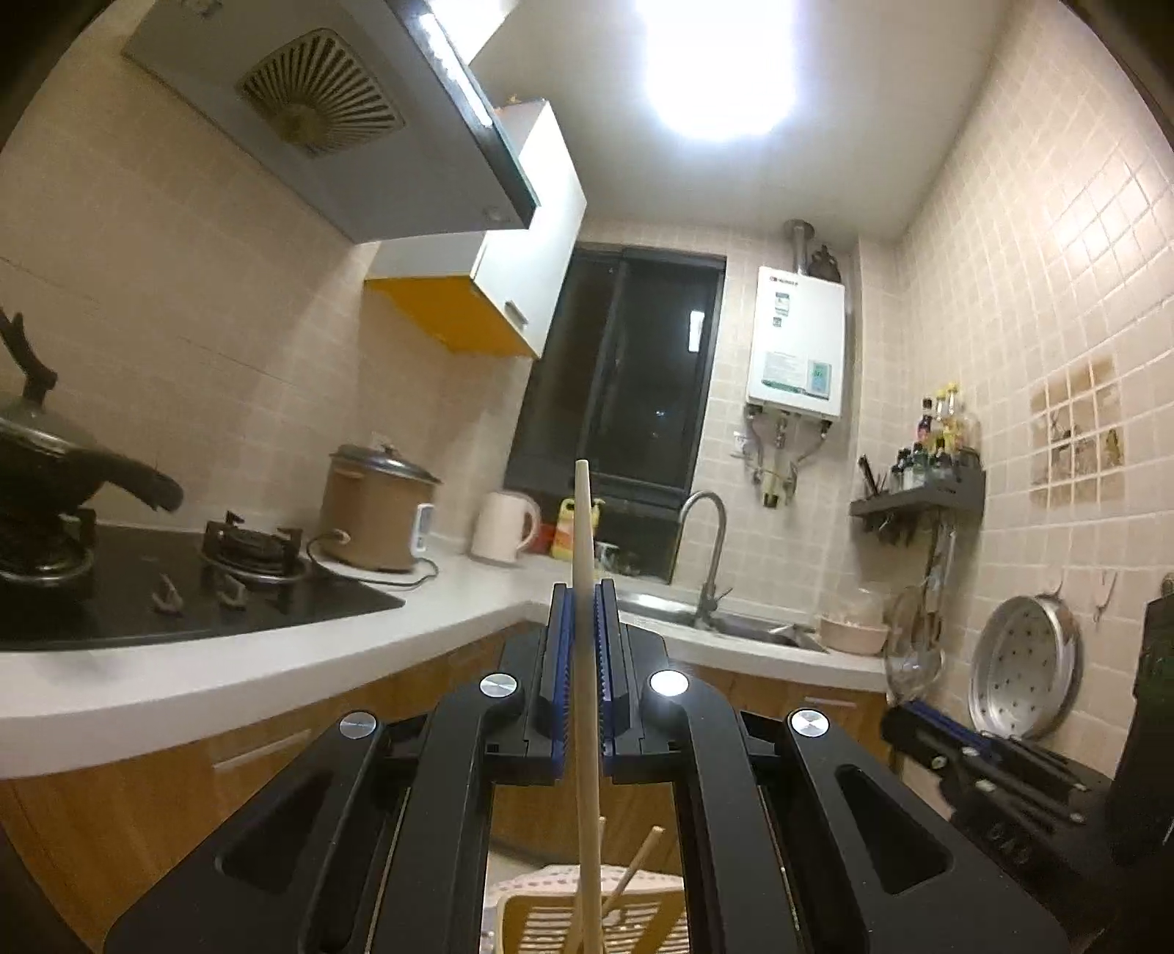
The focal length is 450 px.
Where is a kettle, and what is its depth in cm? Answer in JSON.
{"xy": [507, 525], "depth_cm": 142.9}
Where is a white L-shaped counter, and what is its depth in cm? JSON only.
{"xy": [456, 610], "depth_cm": 76.0}
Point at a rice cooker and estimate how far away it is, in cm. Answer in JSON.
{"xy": [378, 507], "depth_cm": 86.2}
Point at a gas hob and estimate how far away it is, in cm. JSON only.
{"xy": [250, 551], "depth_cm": 56.5}
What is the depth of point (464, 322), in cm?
123.3
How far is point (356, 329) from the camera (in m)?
1.041
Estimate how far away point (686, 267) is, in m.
1.701
